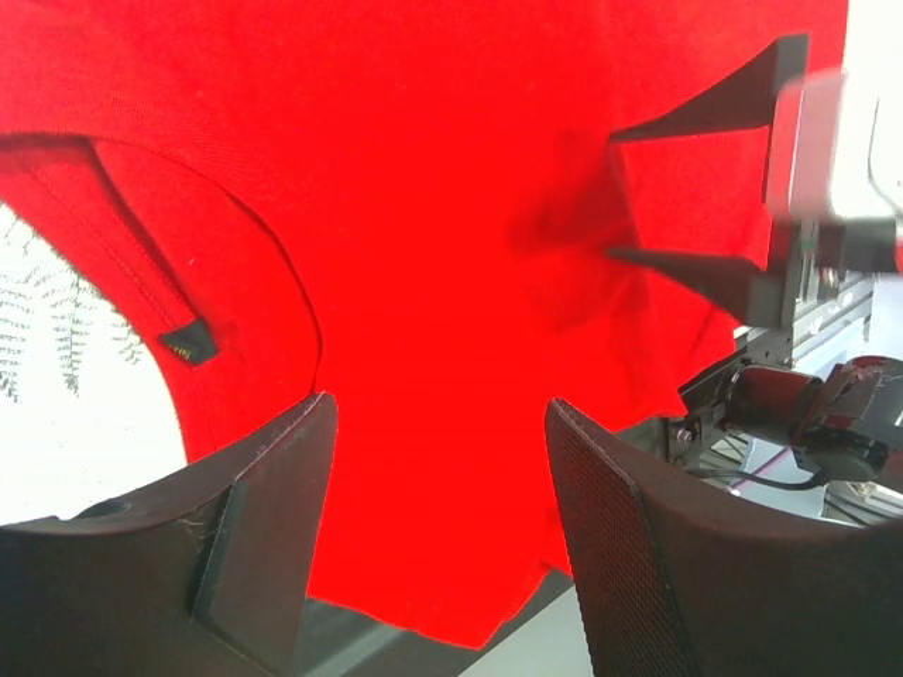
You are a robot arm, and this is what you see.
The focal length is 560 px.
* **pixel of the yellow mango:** Yellow mango not found
